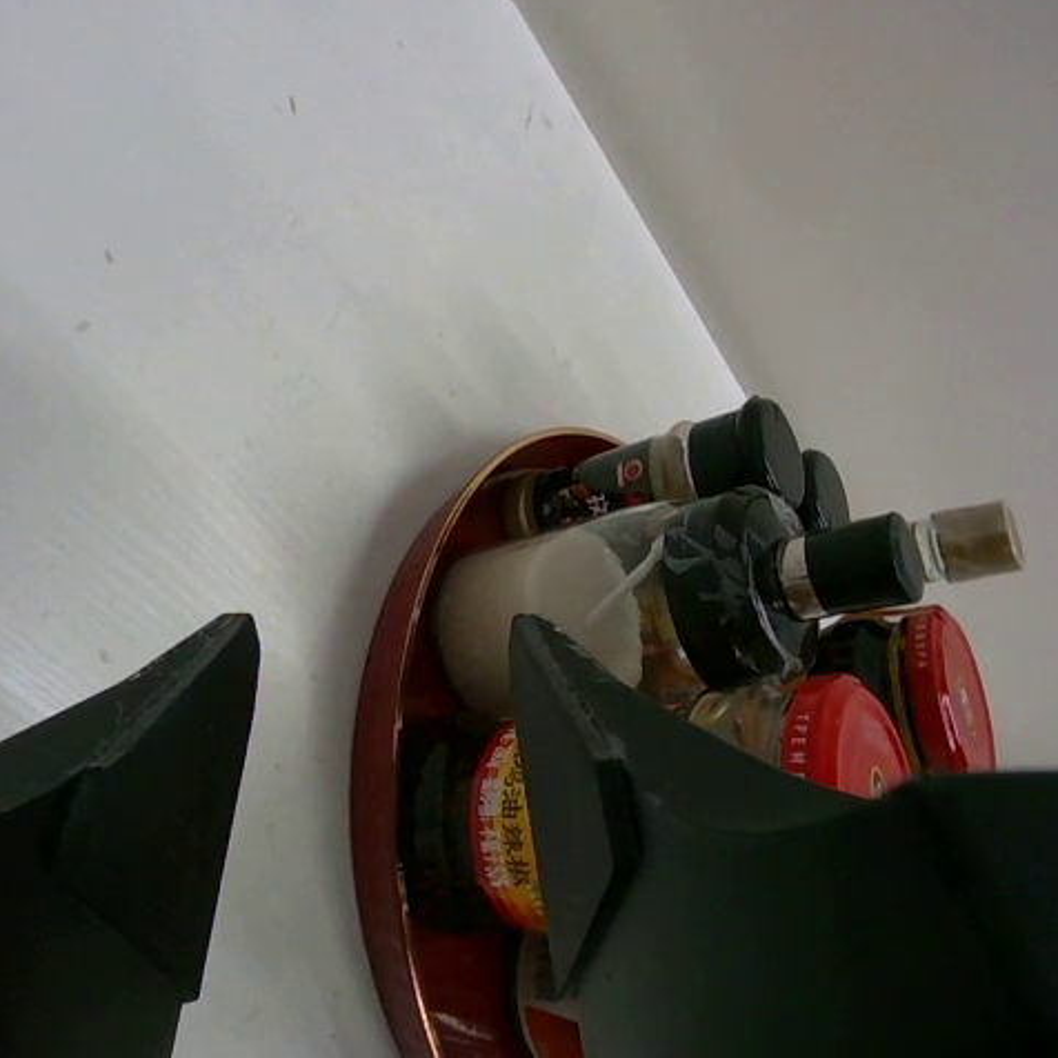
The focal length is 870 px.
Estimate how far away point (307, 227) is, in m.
0.303
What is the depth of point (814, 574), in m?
0.230
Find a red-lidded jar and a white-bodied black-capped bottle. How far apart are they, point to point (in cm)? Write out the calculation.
Red-lidded jar: at (910, 656), depth ≈ 27.0 cm
White-bodied black-capped bottle: at (743, 447), depth ≈ 28.0 cm
Difference in the image plane ≈ 8.3 cm
Depth difference = 28.0 - 27.0 = 1.0 cm
Distance = √(difference in the image plane² + depth difference²) = √(8.3² + 1.0²) = 8.4 cm
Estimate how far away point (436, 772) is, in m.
0.244
